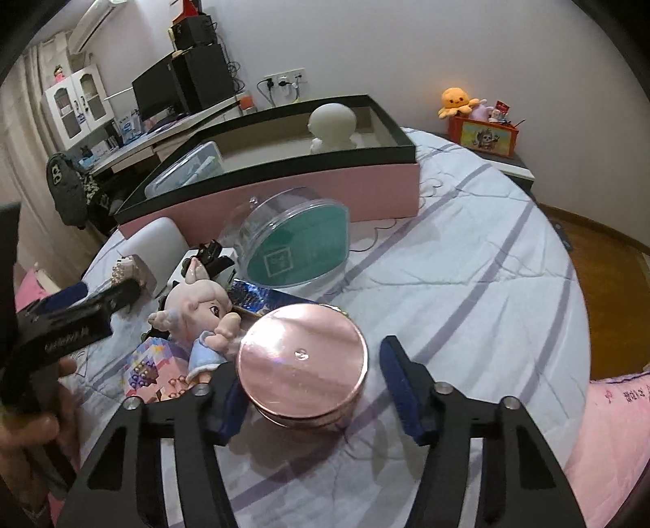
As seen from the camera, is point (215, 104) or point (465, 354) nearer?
point (465, 354)

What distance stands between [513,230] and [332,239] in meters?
0.148

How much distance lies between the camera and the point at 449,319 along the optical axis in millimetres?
124

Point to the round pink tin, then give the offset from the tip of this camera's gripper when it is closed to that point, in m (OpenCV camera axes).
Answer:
(302, 361), offset (-0.007, -0.008, -0.046)

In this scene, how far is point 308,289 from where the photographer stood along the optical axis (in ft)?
0.515

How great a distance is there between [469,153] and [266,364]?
1.054 feet

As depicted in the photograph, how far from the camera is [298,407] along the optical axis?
0.241 ft

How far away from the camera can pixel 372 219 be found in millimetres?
188

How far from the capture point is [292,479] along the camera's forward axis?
8.7 cm

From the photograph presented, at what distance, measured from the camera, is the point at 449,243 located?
159 mm

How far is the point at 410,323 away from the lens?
0.129 meters

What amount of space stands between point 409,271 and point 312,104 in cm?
30.1

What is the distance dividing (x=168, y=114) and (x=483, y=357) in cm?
199.3

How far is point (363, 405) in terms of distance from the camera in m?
0.106

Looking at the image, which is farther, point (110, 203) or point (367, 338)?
point (110, 203)

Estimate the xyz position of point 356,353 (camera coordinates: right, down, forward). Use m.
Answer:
(0.013, 0.026, 0.084)

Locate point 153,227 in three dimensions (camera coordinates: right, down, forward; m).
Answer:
(-0.135, -0.041, 0.168)

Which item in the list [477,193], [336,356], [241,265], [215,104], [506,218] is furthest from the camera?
[215,104]
